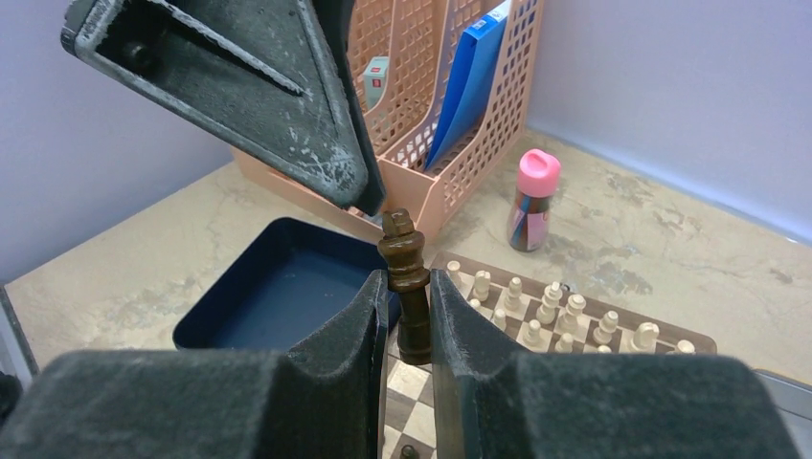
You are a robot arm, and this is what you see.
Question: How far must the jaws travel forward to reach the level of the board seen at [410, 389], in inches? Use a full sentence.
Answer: Along the tool axis, the board seen at [410, 389] sits beyond the tool tip by 1.8 inches.

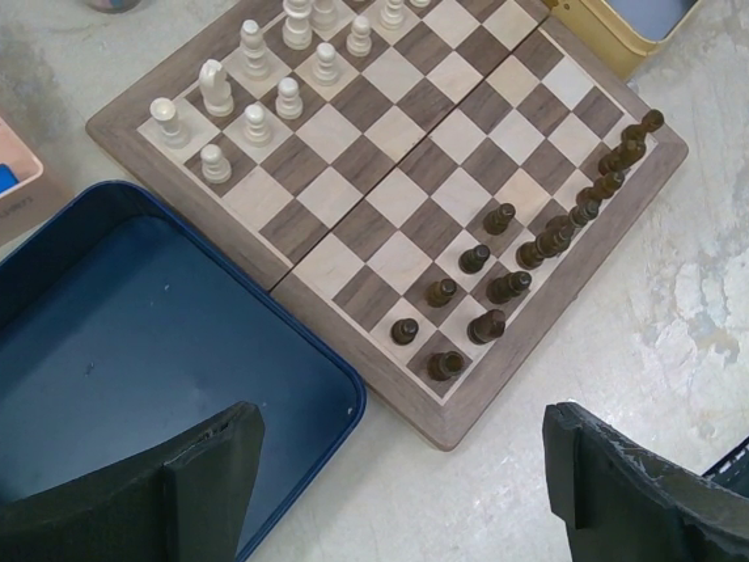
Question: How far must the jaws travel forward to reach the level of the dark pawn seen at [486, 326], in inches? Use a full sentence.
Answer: Along the tool axis, the dark pawn seen at [486, 326] sits beyond the tool tip by 5.5 inches.

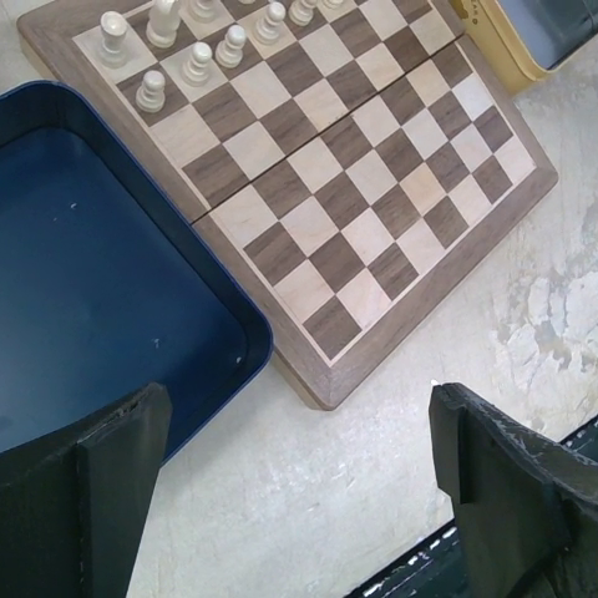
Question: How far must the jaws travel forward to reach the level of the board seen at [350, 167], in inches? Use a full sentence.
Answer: Along the tool axis, the board seen at [350, 167] sits beyond the tool tip by 9.1 inches.

